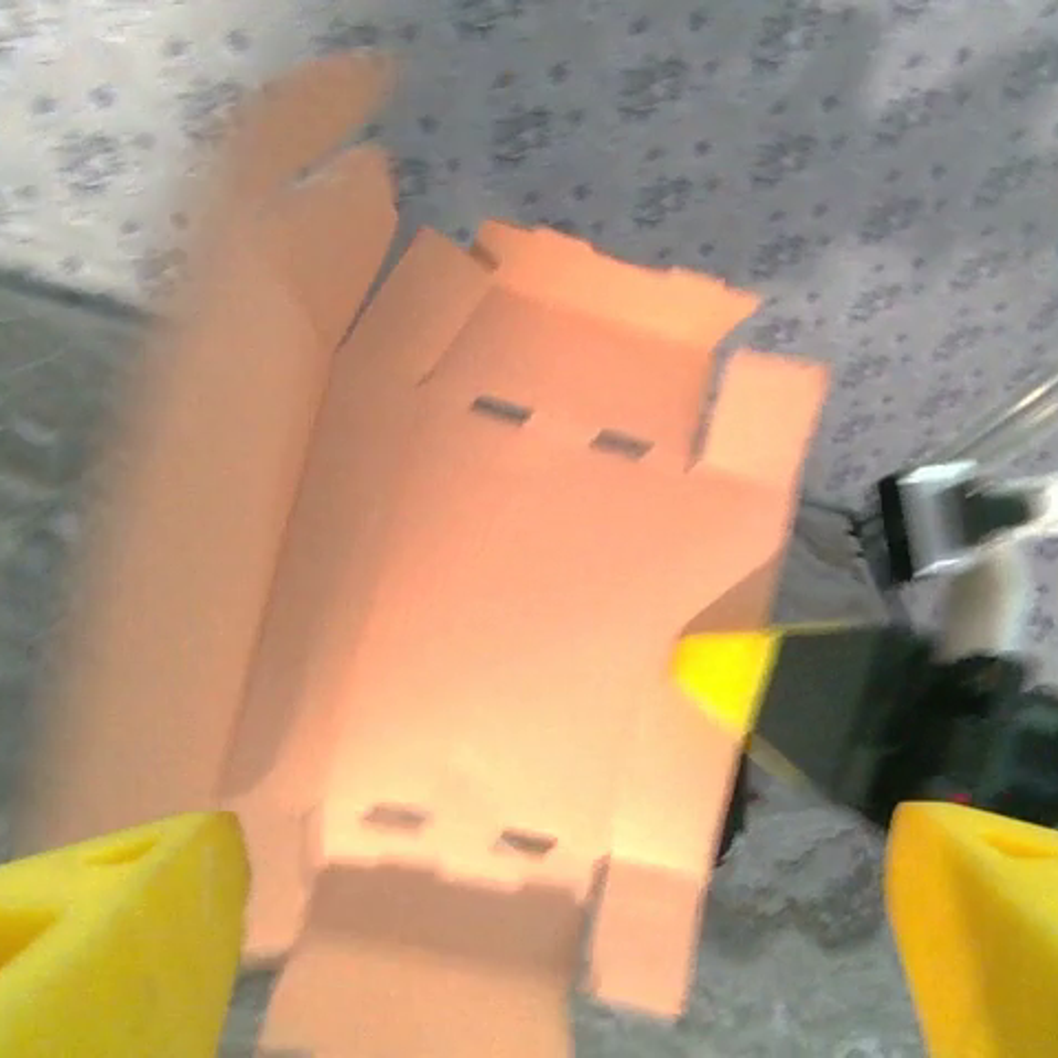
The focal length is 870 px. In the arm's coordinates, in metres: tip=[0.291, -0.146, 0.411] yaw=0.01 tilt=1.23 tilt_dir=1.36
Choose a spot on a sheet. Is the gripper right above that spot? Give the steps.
Sheet: at (519, 596)
Spot straight below the gripper: below the picture
Error right in the picture ≈ 0.061 m
Error up in the picture ≈ 0.139 m
Picture right, in the arm's axes = (cos(yaw), sin(yaw)) = (cos(0.01), sin(0.01)) = (1.000, 0.010)
Picture up, in the arm's axes = (-sin(yaw), cos(yaw)) = (-0.010, 1.000)
Move = error right × picture right + error up × picture up = 0.061 × (1.000, 0.010) + 0.139 × (-0.010, 1.000) = (0.060, 0.140) m
New position = tip + move = (0.291, -0.146) + (0.060, 0.140) = (0.351, -0.006) m
Distance to move = √(0.060² + 0.140²) = 0.152 m
Lined up (within 0.02 m)? 0.152 ≥ 0.02, so no
